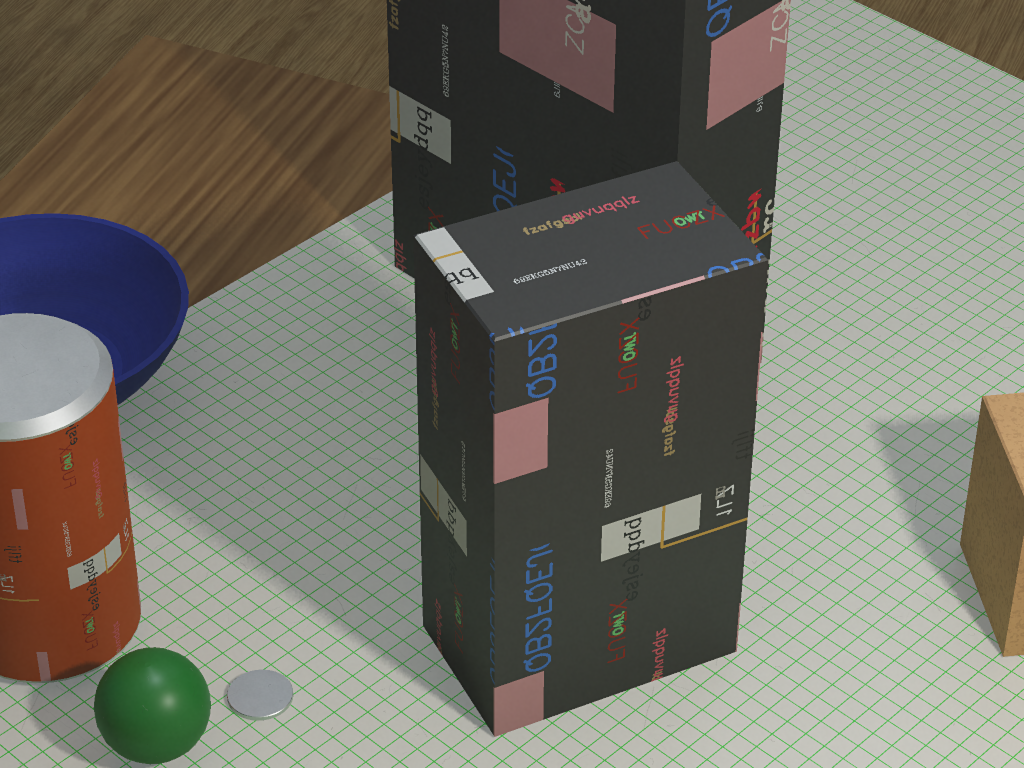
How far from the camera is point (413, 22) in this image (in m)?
1.055

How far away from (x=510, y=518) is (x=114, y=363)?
0.274m

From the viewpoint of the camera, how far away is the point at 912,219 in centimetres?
117.4

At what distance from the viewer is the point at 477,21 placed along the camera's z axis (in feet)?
3.364

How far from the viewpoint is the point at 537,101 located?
102.2cm

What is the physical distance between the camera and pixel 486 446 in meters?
0.857

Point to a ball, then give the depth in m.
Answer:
[152, 705], 0.901 m

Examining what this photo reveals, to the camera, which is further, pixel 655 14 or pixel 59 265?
pixel 59 265

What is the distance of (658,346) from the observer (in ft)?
2.810

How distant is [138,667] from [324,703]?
0.075m

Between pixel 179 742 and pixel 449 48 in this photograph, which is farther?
pixel 449 48

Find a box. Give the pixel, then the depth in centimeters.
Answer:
[585, 440], 86.7 centimeters

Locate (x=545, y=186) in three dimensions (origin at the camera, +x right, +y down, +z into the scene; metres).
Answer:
(0.013, -0.077, 1.043)

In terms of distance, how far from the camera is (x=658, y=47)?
95.8 cm

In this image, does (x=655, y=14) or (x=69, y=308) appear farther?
(x=69, y=308)

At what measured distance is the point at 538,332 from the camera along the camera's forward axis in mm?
829

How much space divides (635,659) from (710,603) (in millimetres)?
33

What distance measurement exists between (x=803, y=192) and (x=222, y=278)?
0.260m

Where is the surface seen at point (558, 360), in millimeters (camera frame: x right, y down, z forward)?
(15, -7, 840)
